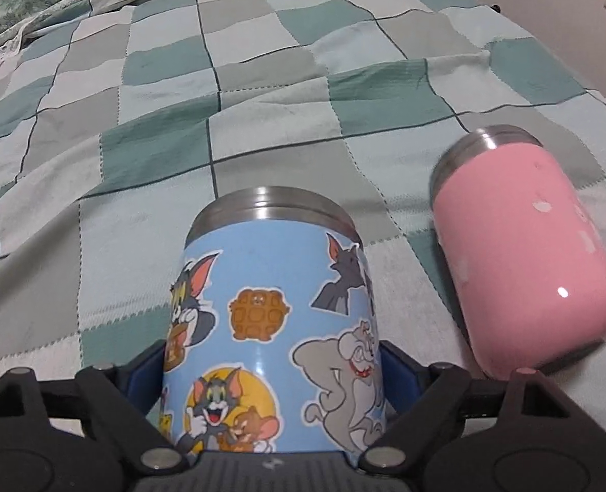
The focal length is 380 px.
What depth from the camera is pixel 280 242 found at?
4.82 inches

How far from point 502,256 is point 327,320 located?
8.8 cm

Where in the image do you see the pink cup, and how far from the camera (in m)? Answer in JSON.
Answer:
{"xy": [528, 260], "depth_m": 0.139}

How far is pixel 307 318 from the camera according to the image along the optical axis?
10.9cm

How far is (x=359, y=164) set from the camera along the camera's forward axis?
10.41 inches

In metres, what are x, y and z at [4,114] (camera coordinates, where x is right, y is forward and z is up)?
(-0.359, 0.342, 0.164)

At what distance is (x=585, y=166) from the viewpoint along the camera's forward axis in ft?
0.827

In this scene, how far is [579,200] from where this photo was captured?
0.150m

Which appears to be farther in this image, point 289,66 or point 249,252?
point 289,66

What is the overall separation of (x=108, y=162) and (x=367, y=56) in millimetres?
263

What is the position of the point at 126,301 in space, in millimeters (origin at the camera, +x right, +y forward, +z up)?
(-104, 208, -32)

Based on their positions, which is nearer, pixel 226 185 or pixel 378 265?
pixel 378 265

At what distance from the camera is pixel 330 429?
0.095 meters

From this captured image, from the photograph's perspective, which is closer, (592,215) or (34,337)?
(34,337)

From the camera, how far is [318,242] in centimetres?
12.6

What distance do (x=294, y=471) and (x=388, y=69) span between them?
0.331 metres

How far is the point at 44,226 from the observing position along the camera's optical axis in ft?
0.748

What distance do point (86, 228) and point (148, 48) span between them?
293 mm

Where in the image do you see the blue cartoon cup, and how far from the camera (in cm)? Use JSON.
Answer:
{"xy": [271, 352], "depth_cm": 10.2}
